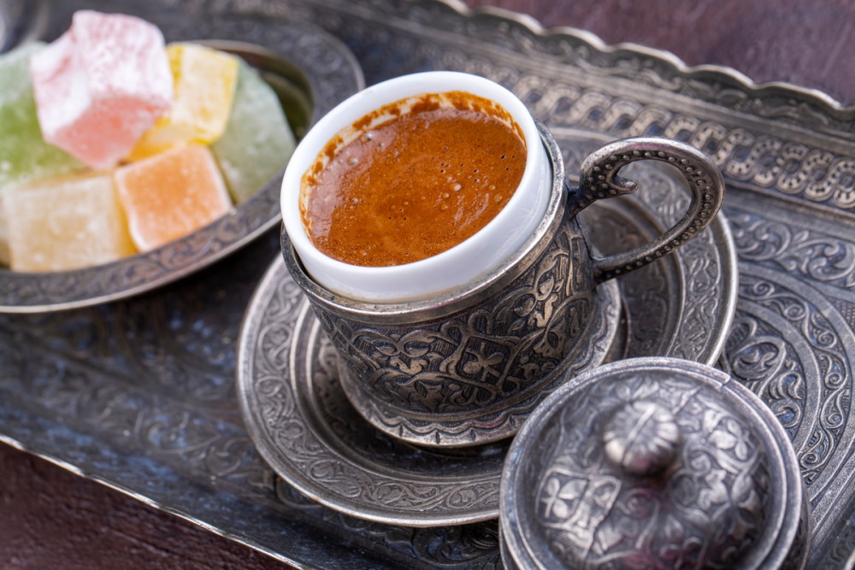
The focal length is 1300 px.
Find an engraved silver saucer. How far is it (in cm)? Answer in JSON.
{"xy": [418, 473], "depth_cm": 28.6}
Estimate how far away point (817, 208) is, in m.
0.31
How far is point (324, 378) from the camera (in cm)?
31.6
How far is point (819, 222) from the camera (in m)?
0.31
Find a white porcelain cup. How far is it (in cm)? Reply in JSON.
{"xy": [451, 258], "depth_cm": 25.5}
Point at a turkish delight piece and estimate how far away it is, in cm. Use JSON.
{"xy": [102, 85], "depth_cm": 35.0}
